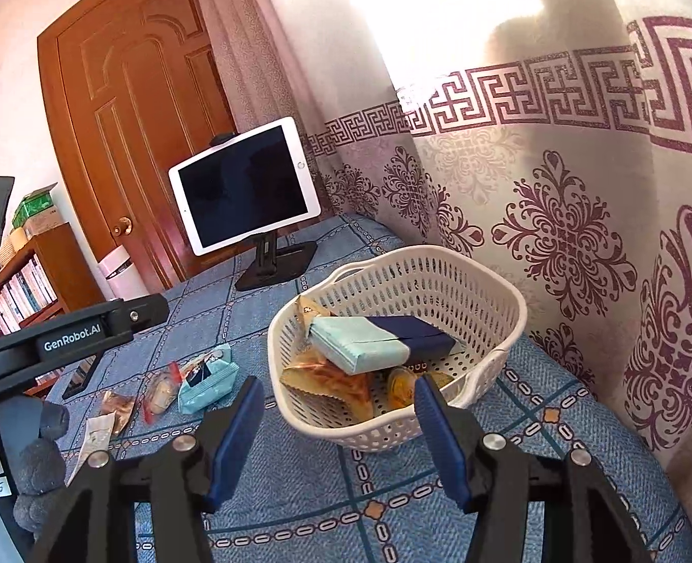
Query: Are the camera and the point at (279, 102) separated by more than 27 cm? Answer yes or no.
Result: Yes
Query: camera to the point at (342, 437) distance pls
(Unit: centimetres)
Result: 14 cm
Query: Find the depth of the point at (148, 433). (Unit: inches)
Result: 10 in
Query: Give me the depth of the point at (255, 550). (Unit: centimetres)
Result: 14 cm
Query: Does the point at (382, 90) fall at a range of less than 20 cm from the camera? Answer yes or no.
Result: No
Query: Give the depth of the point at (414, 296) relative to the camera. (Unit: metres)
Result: 0.29 m
